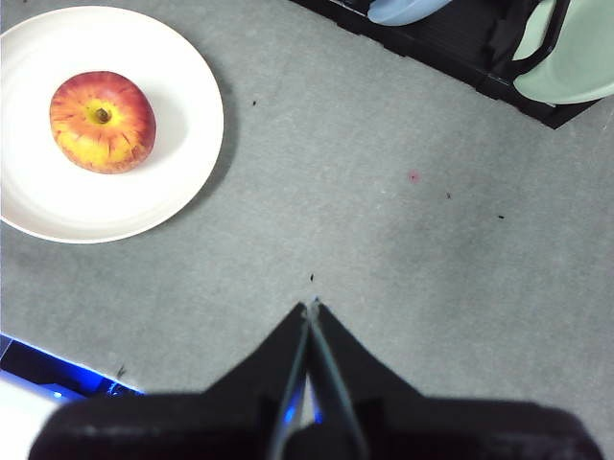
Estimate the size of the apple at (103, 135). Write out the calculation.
Actual size ≈ 7.3 cm
Endpoints: (103, 71), (103, 172)
Size in the image = 172 − 71 = 101 px
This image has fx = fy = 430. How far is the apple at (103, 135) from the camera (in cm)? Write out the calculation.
Distance from the camera = focal length × actual size ÷ size in the image = 430 × 7.3 ÷ 101 = 31.1 cm
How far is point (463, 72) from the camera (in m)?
0.416
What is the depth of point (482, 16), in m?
0.443
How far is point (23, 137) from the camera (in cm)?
35.2
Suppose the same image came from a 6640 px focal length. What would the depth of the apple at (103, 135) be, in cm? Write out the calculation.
Distance from the camera = focal length × actual size ÷ size in the image = 6640 × 7.3 ÷ 101 = 479.9 cm
